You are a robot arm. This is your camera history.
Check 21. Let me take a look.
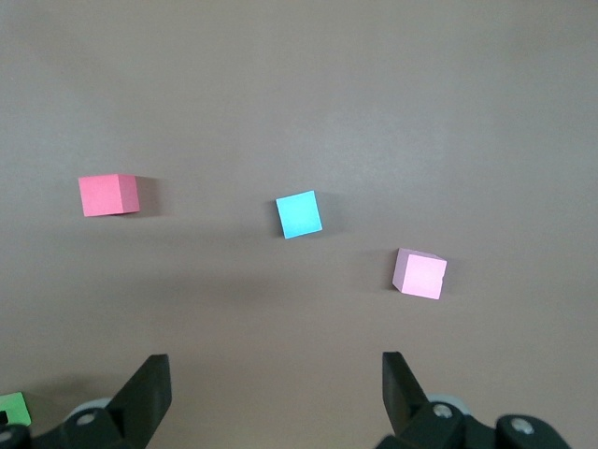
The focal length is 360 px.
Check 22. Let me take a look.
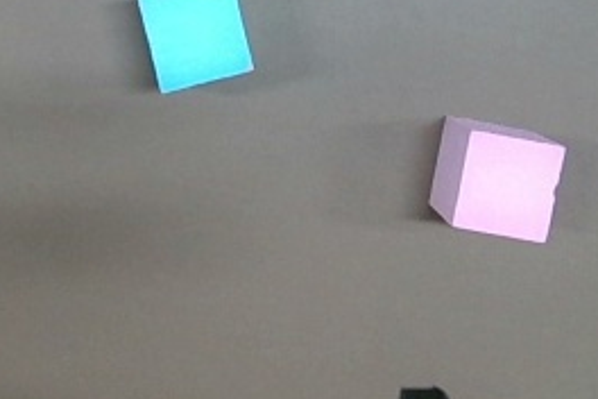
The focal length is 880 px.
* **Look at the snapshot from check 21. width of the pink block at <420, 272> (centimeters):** 7.5
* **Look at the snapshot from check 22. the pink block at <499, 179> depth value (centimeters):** 53.3
